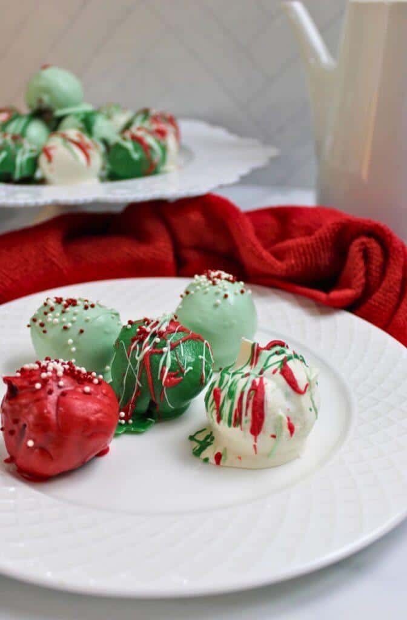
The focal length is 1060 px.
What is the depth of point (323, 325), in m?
0.481
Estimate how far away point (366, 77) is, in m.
0.525
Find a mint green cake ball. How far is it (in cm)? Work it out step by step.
Position in the image: (218, 313)
Opposite edges: (202, 275), (235, 359)
Size in pixels = sqrt((235 - 202)**2 + (359 - 275)**2) = 90 px
Real size ~ 3.9 cm
Distance from the camera = focal length * real size / size in pixels = 1060 * 3.9 / 90 = 45.9 cm
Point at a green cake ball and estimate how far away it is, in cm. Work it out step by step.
Position in the image: (158, 370)
Opposite edges: (127, 432), (180, 325)
Size in pixels = sqrt((180 - 127)**2 + (432 - 325)**2) = 119 px
Real size ~ 4.6 cm
Distance from the camera = focal length * real size / size in pixels = 1060 * 4.6 / 119 = 41.0 cm
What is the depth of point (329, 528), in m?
0.351
